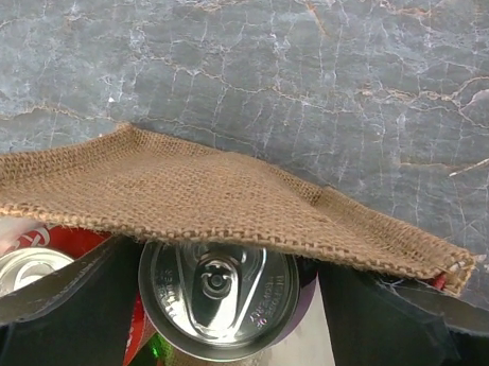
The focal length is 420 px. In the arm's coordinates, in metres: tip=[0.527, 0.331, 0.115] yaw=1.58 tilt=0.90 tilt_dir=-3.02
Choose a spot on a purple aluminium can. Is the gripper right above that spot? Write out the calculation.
Purple aluminium can: at (223, 301)
Where the gripper would land: (228, 241)
Offset right in the picture ≈ 0.000 m
Offset up in the picture ≈ -0.019 m
Picture right, in the arm's axes = (cos(yaw), sin(yaw)) = (cos(1.58), sin(1.58)) = (-0.009, 1.000)
Picture up, in the arm's axes = (-sin(yaw), cos(yaw)) = (-1.000, -0.009)
Move = offset right × picture right + offset up × picture up = 0.000 × (-0.009, 1.000) + (-0.019) × (-1.000, -0.009) = (0.019, 0.000) m
Goal = tip + move = (0.527, 0.331) + (0.019, 0.000) = (0.546, 0.331) m
Distance to move = √(0.019² + 0.000²) = 0.019 m
Lined up (within 0.02 m)? 0.019 < 0.02, so yes
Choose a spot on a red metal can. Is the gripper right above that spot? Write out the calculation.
Red metal can: at (71, 241)
Where the gripper would land: (228, 241)
Offset right in the picture ≈ -0.059 m
Offset up in the picture ≈ 0.000 m
Picture right, in the arm's axes = (cos(yaw), sin(yaw)) = (cos(1.58), sin(1.58)) = (-0.009, 1.000)
Picture up, in the arm's axes = (-sin(yaw), cos(yaw)) = (-1.000, -0.009)
Move = offset right × picture right + offset up × picture up = -0.059 × (-0.009, 1.000) + 0.000 × (-1.000, -0.009) = (0.001, -0.059) m
Goal = tip + move = (0.527, 0.331) + (0.001, -0.059) = (0.528, 0.272) m
Distance to move = √(0.001² + (-0.059)²) = 0.059 m
Lined up (within 0.02 m)? 0.059 ≥ 0.02, so no
